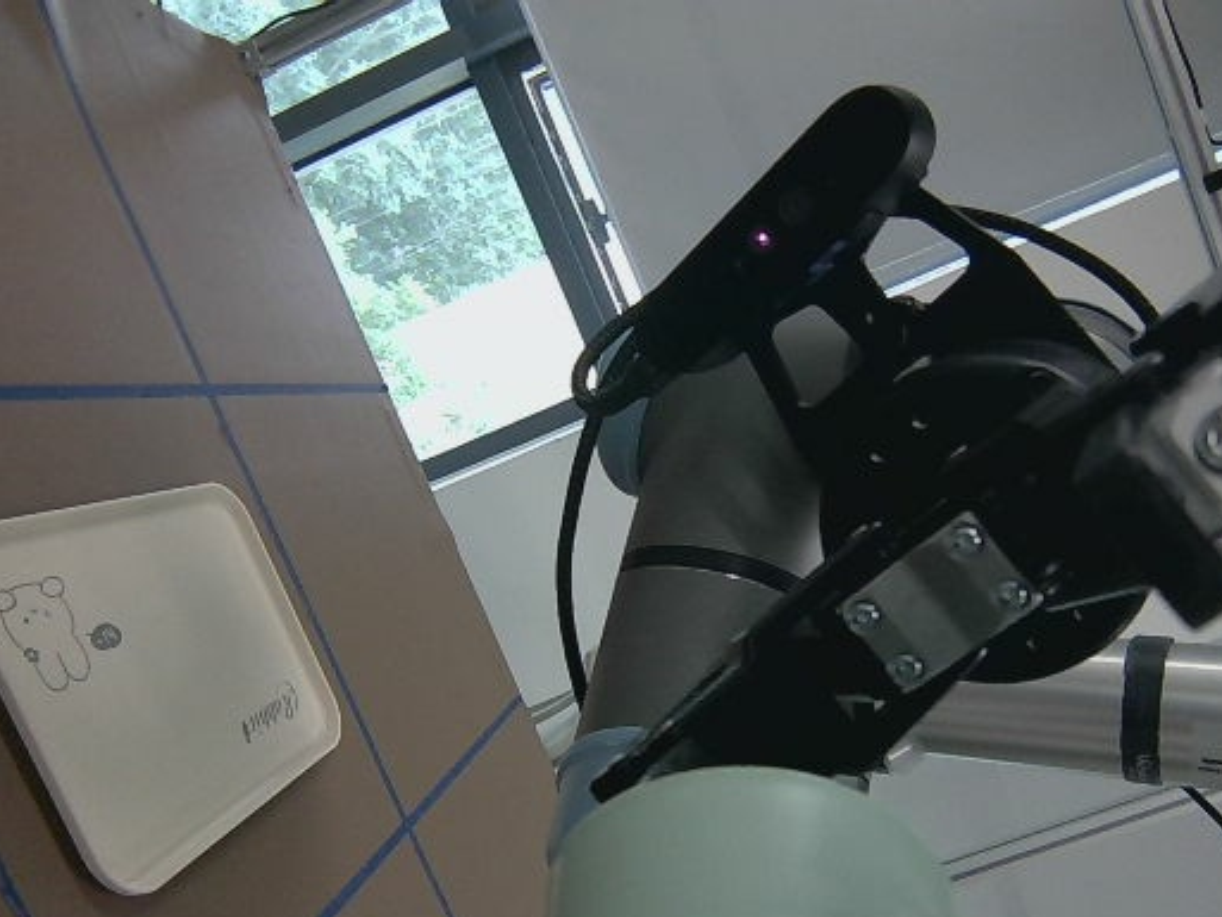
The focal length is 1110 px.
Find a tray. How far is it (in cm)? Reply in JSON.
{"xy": [136, 629], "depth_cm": 70.5}
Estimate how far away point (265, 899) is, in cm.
73.3
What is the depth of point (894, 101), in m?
0.273
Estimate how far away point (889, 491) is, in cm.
30.0
